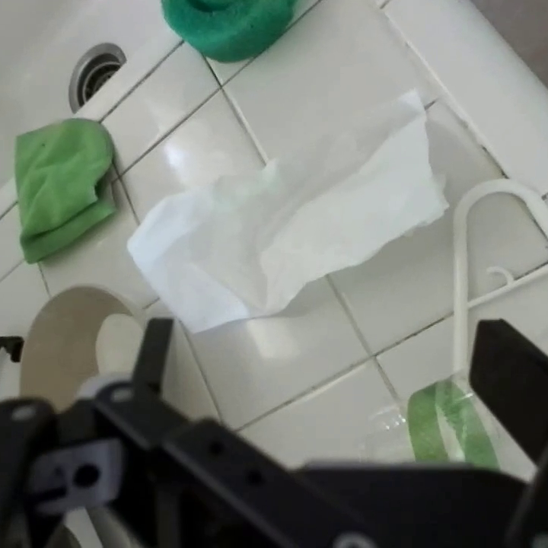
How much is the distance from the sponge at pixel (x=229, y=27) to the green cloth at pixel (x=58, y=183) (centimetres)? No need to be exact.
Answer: 19 cm
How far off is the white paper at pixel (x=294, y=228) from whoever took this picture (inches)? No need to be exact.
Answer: 14 in
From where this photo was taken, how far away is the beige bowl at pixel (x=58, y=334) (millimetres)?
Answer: 405 mm
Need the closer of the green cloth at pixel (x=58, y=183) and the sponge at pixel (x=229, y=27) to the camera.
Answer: the sponge
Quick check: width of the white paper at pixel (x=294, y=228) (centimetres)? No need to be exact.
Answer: 8 cm
